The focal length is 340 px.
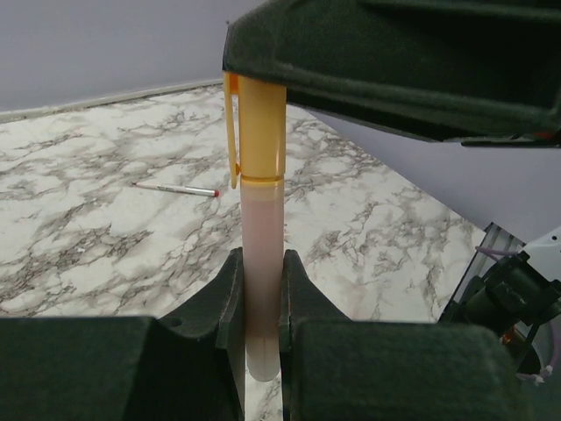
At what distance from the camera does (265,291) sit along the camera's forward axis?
11.7cm

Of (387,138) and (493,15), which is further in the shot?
(387,138)

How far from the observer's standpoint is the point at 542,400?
46.8cm

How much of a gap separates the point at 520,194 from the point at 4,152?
36.55 inches

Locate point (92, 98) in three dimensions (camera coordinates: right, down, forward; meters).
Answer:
(-0.379, -0.231, 0.676)

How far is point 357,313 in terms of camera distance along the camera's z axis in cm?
48.7

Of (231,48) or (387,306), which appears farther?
(387,306)

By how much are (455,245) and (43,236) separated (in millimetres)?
687

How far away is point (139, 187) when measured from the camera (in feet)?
1.77

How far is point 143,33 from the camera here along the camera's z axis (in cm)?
68.6

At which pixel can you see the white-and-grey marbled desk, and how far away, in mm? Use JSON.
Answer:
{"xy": [87, 228], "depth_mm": 459}

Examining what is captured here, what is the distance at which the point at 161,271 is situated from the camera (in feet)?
1.46

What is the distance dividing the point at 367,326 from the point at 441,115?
0.231 feet

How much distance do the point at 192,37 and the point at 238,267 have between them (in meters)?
0.80

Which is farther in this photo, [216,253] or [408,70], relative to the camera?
[216,253]

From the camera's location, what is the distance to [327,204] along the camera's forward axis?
0.65 meters

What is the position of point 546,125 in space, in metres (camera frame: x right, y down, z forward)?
(0.060, -0.020, 0.077)

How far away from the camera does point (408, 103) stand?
0.08 metres
